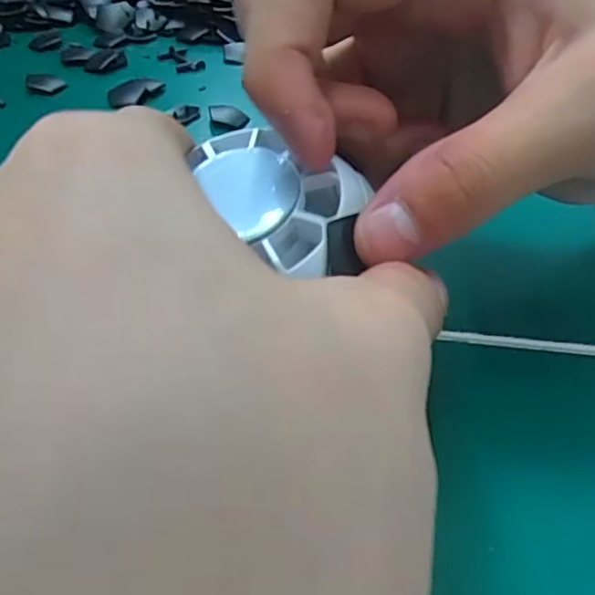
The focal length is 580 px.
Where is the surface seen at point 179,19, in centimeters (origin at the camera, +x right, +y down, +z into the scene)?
(-7.1, -16.6, 34.7)

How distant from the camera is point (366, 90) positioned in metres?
0.13

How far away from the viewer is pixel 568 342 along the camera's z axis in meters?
0.18

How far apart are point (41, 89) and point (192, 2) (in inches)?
4.39

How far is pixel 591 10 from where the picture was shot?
11.7 centimetres

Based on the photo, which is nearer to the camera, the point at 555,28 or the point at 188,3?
the point at 555,28

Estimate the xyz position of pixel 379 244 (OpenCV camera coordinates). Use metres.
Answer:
(0.017, -0.011, 0.121)

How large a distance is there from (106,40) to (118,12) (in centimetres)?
2.4

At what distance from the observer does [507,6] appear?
117mm

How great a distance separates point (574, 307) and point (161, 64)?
9.80 inches

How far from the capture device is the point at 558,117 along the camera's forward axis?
110 millimetres

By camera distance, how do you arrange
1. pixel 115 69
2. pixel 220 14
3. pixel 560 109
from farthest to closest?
pixel 220 14
pixel 115 69
pixel 560 109

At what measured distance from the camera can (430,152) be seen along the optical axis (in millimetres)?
119

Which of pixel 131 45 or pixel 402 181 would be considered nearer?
pixel 402 181

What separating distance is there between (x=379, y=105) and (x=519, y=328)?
0.293 feet

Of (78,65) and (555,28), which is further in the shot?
(78,65)

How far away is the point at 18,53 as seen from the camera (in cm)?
31.8

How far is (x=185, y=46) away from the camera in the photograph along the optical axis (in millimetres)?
326

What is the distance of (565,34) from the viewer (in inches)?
4.63

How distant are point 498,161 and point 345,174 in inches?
1.33

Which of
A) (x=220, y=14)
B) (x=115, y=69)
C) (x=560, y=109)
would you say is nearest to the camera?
(x=560, y=109)

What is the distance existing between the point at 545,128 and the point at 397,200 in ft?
0.10

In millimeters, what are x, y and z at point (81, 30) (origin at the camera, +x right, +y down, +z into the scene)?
(-127, -157, 342)
